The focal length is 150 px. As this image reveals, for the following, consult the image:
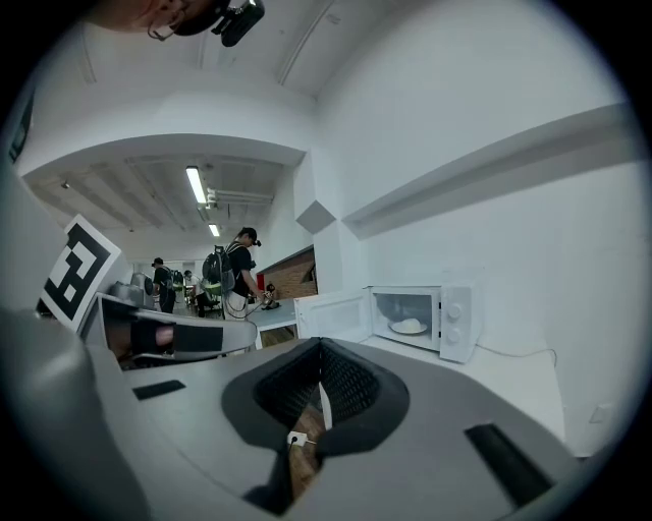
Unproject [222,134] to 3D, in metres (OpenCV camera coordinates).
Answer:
(-0.756, -0.934, 0.813)

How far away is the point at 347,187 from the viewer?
1.02 meters

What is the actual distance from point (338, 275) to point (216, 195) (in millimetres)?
3008

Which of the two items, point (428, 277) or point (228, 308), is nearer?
point (428, 277)

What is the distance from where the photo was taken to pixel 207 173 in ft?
7.49

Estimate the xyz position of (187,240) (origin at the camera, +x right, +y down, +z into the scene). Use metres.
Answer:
(-4.741, -0.716, 4.249)

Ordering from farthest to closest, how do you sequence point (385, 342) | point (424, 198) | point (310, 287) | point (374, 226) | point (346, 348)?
point (310, 287) > point (374, 226) > point (424, 198) > point (385, 342) > point (346, 348)

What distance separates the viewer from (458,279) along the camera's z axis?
23.17 inches

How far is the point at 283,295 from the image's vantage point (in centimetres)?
306.1

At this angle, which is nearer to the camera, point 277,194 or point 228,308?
point 228,308

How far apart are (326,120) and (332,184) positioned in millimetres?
782

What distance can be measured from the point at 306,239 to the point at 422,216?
1.26 metres

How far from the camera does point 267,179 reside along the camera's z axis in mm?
2921

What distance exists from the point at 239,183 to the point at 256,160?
33.62 inches

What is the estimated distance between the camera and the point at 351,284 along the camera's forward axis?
3.545 feet

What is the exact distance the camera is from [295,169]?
1.36 metres

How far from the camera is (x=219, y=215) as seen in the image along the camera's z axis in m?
3.78

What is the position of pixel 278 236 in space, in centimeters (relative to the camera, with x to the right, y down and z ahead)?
(-85.7, -45.5, 273.5)

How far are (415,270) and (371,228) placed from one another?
0.43 m

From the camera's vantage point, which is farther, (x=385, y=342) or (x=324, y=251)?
(x=324, y=251)

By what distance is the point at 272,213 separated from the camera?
123.56 inches

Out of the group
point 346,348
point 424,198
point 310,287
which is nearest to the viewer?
point 346,348

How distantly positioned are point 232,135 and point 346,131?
863mm
